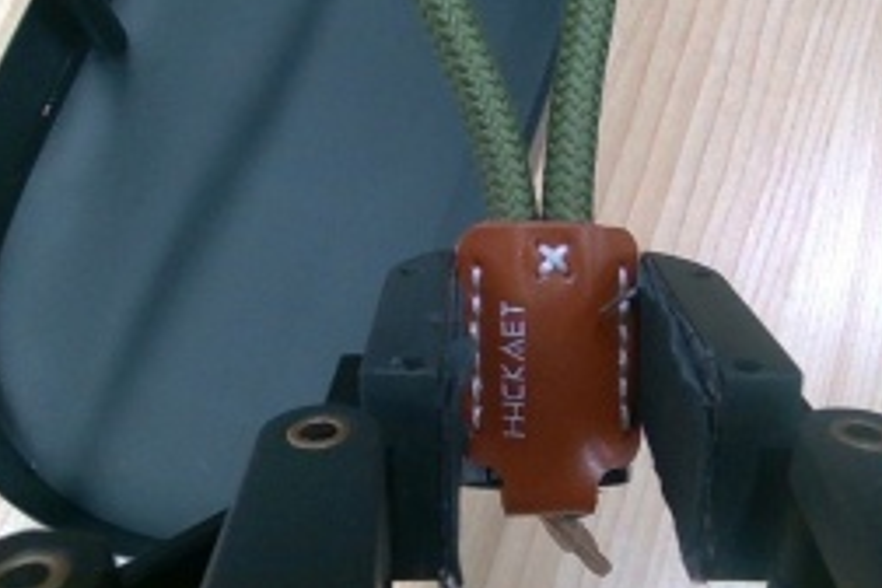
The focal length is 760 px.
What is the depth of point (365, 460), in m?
0.073
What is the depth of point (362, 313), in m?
0.256
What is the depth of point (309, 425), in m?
0.079
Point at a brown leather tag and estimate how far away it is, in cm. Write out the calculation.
Location: (547, 271)
Edges: (545, 221), (550, 512)
Size in pixels = √((550 - 545)² + (512 - 221)²) = 291 px
Real size ≈ 4.1 cm
Distance from the camera = focal length × real size / size in pixels = 760 × 4.1 / 291 = 10.7 cm
